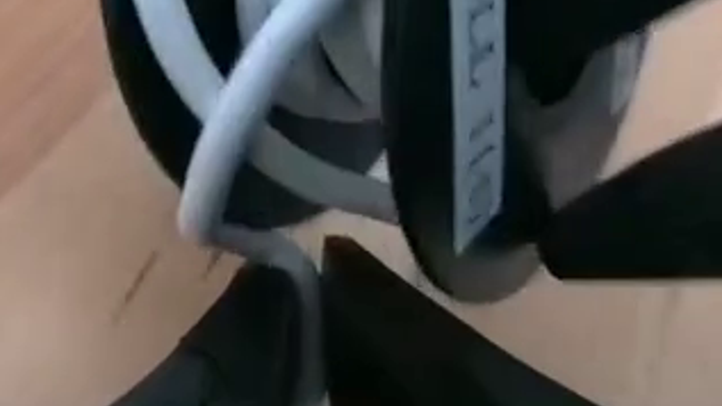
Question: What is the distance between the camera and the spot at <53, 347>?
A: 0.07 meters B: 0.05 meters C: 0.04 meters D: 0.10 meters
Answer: D

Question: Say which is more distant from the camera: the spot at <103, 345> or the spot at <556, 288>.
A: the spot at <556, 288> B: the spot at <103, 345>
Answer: A

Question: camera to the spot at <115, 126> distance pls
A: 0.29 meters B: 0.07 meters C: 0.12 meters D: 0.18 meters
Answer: C

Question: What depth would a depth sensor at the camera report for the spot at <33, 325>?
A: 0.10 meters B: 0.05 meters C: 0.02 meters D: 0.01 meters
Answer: A

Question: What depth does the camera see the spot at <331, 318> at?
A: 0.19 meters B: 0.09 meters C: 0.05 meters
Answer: B

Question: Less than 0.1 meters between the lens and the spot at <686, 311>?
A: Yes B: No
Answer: B

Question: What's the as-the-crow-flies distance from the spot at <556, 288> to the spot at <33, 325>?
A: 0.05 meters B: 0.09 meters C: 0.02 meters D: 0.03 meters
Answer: B

